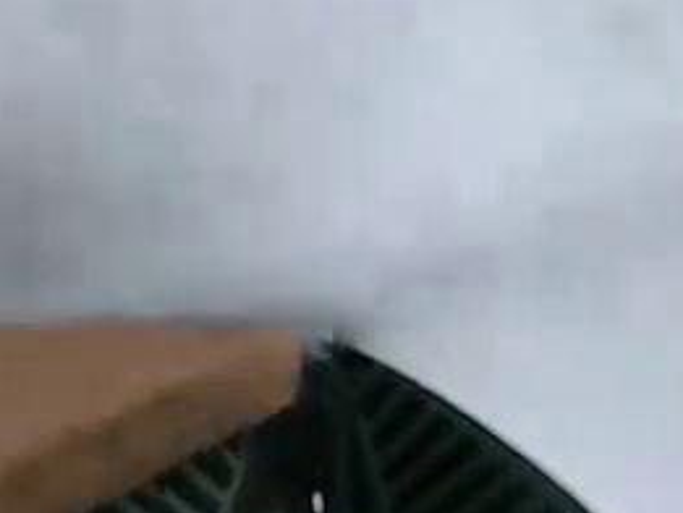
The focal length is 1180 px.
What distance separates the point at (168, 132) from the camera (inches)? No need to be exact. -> 4
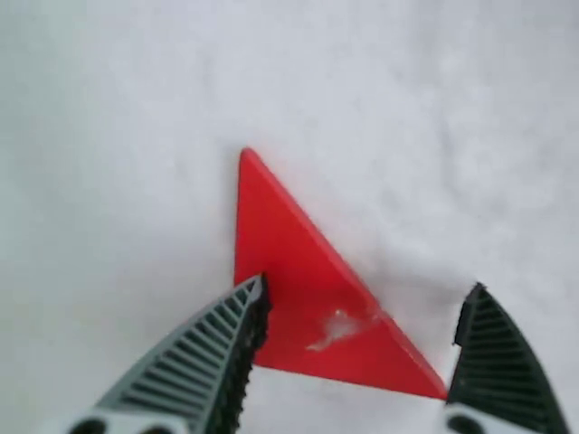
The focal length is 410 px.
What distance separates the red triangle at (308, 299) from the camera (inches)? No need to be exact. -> 5
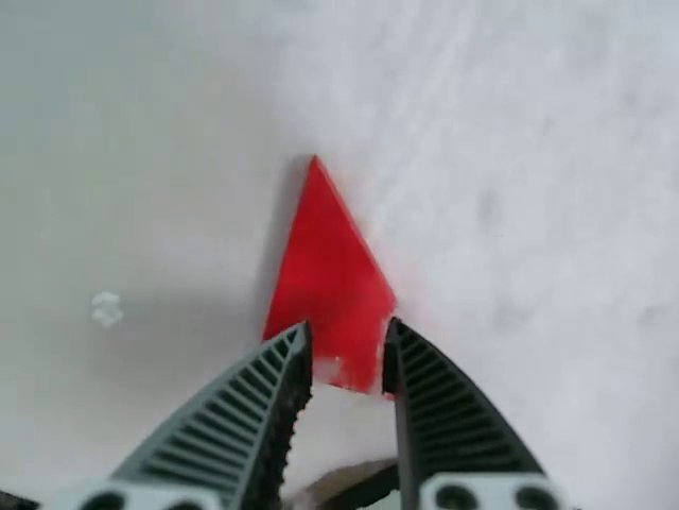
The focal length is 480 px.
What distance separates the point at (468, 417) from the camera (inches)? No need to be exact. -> 4
